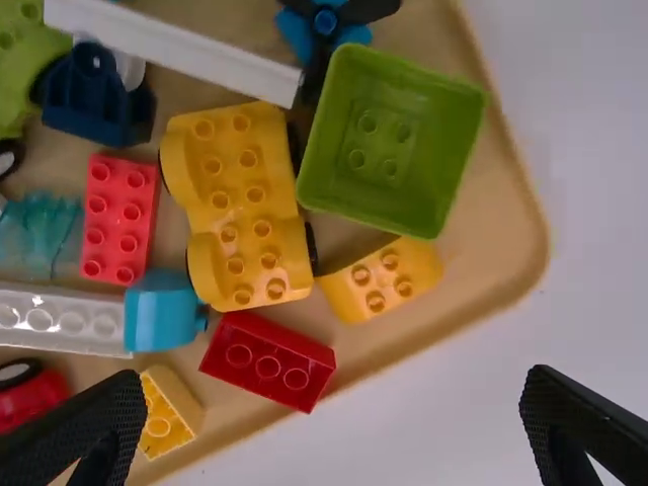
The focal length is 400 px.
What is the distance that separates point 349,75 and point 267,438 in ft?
0.707

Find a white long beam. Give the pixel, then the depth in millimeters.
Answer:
(178, 49), 147 millimeters

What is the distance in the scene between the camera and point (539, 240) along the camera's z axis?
0.217 metres

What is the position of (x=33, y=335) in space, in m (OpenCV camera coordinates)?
(-0.158, 0.047, 0.207)

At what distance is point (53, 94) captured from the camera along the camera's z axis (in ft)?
0.519

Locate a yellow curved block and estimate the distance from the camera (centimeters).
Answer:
[383,277], 20.0 centimeters

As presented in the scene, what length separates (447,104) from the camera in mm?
164

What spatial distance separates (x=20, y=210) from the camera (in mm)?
192

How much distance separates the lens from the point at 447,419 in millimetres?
250

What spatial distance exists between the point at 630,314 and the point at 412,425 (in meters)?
0.150

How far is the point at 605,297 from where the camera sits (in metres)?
0.234

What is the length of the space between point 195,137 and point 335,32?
0.075 metres

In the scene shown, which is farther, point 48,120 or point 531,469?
point 531,469

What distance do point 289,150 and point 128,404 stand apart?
0.399 ft

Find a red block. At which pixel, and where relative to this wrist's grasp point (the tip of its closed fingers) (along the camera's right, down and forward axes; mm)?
(268, 362), offset (-34, 26, 112)

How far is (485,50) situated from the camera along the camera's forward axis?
0.645 feet

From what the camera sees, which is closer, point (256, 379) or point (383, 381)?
point (256, 379)

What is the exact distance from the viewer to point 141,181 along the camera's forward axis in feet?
0.628

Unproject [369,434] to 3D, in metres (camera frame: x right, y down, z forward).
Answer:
(0.023, 0.120, 0.250)

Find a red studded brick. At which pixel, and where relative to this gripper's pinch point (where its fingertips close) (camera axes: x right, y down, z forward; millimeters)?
(118, 219), offset (-106, -48, 99)

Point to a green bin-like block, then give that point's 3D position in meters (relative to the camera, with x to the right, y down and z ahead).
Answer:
[393, 140], at (0.027, -0.048, 0.179)

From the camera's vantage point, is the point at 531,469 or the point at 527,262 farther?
the point at 531,469
